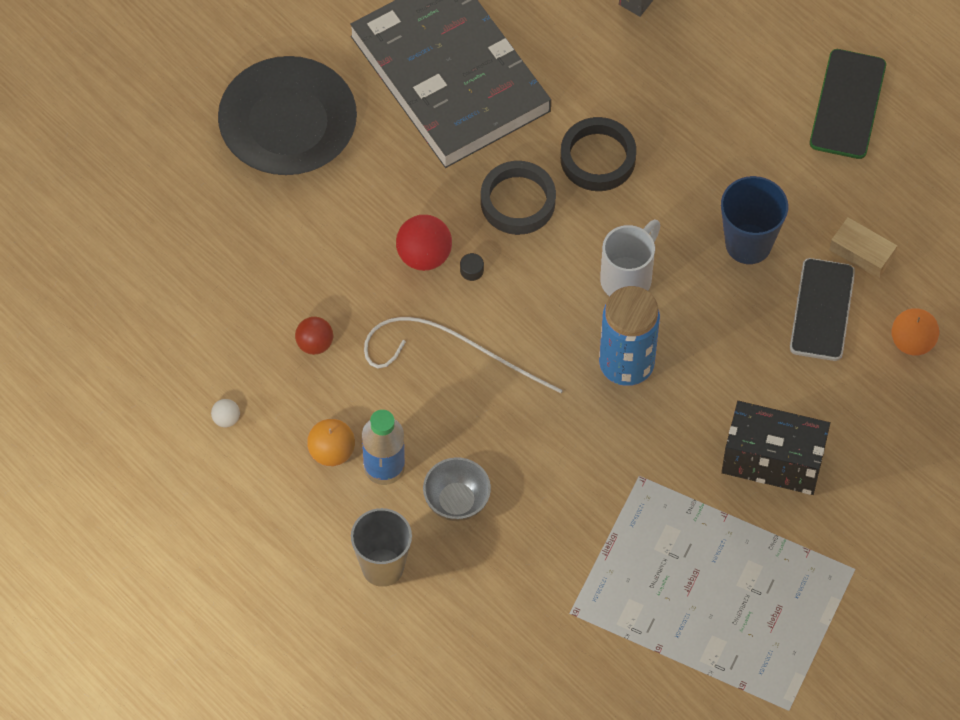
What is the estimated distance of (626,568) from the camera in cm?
430.6

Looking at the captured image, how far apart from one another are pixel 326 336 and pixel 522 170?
1.190 ft

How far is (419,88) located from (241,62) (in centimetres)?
25.0

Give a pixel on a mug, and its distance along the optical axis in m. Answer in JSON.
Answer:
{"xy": [628, 257], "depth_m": 4.504}

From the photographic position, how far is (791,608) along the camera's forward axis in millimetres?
4283

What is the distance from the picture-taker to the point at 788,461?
14.074 ft

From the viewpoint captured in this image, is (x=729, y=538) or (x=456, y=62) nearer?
(x=729, y=538)

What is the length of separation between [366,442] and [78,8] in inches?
32.05

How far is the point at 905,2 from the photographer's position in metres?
4.692

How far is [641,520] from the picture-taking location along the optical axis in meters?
4.337

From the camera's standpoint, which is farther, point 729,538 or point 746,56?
point 746,56

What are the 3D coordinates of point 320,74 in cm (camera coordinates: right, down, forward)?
(-21.4, -38.3, 461.6)

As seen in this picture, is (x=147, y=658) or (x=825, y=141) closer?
(x=147, y=658)

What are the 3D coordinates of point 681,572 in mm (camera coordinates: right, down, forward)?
(252, 266, 4304)

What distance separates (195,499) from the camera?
4.346 meters

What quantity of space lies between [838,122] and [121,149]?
956 mm

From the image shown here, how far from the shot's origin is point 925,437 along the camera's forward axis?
172.91 inches

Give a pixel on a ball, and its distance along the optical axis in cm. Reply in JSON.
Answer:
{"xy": [314, 335], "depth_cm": 440.1}

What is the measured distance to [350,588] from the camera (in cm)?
429.2
